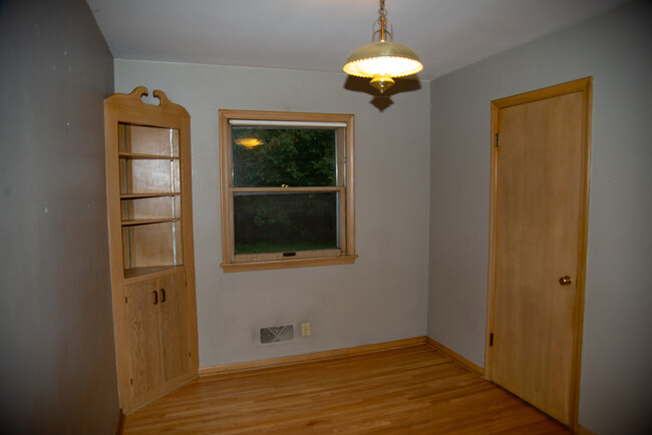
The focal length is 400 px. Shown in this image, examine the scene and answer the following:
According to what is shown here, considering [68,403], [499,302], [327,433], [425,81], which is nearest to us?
[68,403]

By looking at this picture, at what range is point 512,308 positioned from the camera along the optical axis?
3.10m

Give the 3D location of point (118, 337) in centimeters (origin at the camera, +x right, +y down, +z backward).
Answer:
(-145, 84, -278)

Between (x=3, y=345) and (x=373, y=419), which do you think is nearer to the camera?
(x=3, y=345)

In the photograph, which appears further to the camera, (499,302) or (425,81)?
(425,81)

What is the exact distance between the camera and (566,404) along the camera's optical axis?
2.67 meters

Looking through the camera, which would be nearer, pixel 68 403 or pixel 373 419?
pixel 68 403

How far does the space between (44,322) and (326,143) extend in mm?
2781

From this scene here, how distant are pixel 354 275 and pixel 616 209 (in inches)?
86.3

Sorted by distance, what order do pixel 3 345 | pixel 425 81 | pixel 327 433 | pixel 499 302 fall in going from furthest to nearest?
pixel 425 81, pixel 499 302, pixel 327 433, pixel 3 345

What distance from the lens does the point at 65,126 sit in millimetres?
1780

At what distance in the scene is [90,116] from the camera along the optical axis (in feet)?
7.55

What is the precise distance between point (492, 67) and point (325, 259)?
2158mm

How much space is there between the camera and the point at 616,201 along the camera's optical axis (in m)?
2.32

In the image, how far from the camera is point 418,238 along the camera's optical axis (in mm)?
4078

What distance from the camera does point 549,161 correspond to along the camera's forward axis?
274cm

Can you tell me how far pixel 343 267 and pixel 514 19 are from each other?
2409mm

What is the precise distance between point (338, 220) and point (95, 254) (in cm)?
216

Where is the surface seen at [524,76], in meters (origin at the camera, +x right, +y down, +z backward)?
(1.45, -1.03, -2.90)

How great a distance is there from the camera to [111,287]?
2.71 meters

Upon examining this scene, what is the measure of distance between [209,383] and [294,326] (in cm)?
87

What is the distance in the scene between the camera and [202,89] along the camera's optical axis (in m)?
3.34

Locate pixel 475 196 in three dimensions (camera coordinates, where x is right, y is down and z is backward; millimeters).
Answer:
(1299, -178, -3432)
